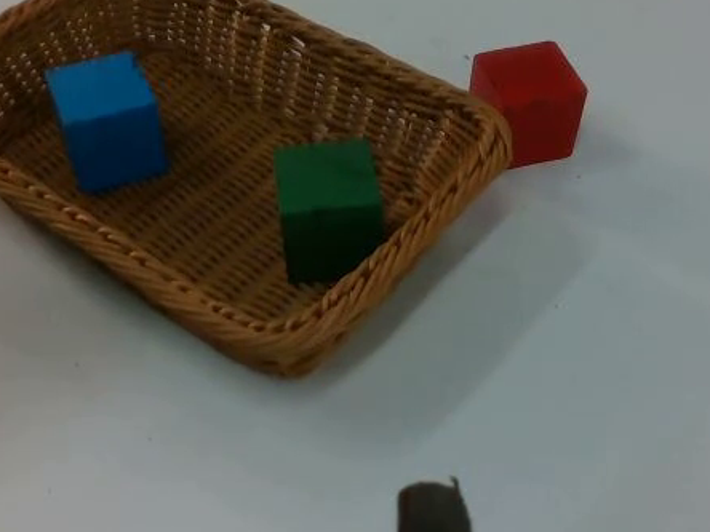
Out of point <283, 438> and the red cube at <531, 99>, closest to the camera is point <283, 438>.
Relative to the camera, point <362, 508> sits at a depth of 16 inches.
Along the camera's viewing axis, the green cube at <328, 206> is 18 inches out.
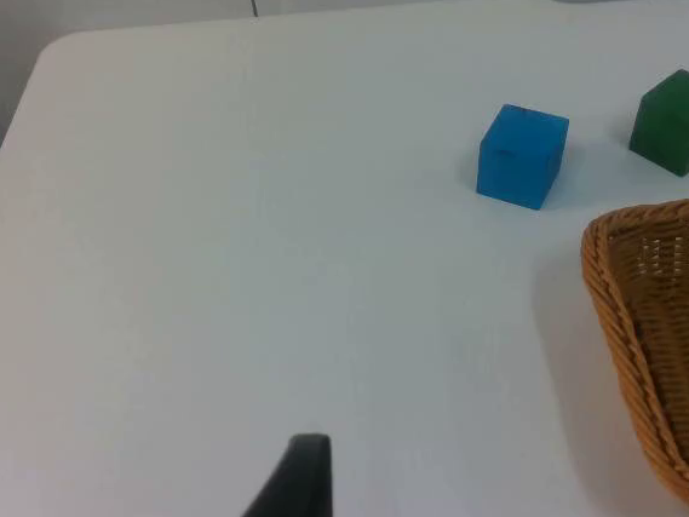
Out of point <108, 150> and the blue cube at <522, 155>, closest to the camera is the blue cube at <522, 155>.
Relative to the camera, point <541, 1> sits at a depth of 29 inches.
Along the camera's viewing axis, the green cube at <679, 122> is 21 inches out.
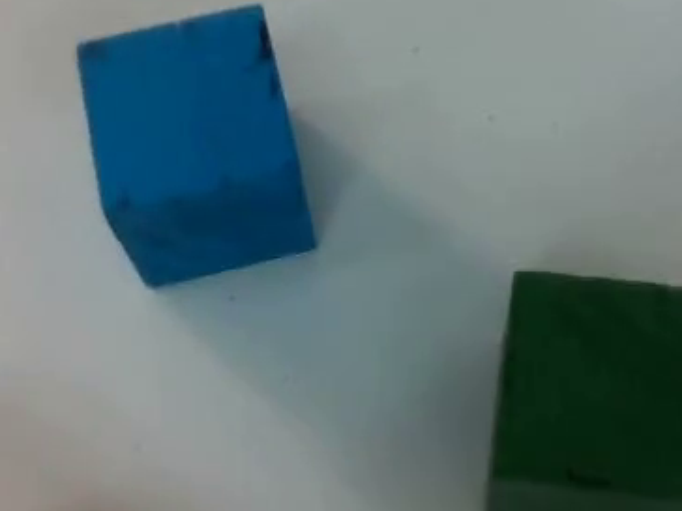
Out of point <334, 244> and the green cube at <607, 405>, closest to the camera is the green cube at <607, 405>.
Relative to the camera, the blue cube at <197, 146> sits at a depth of 11 inches.
Along the camera's viewing axis, point <237, 60> is 11 inches out.
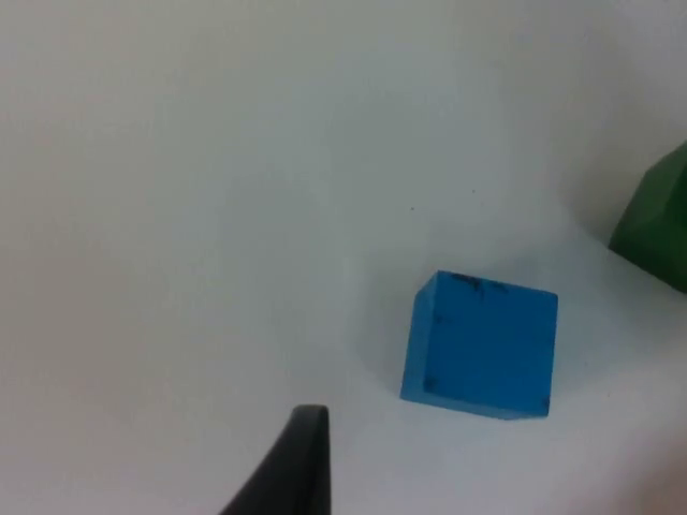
Out of point <352, 371> and point <538, 369>, closest to the camera is point <538, 369>.
Relative to the camera, the green cube at <657, 220> sits at a depth of 11 inches.
Along the camera's viewing axis, point <539, 226> is 13 inches out.
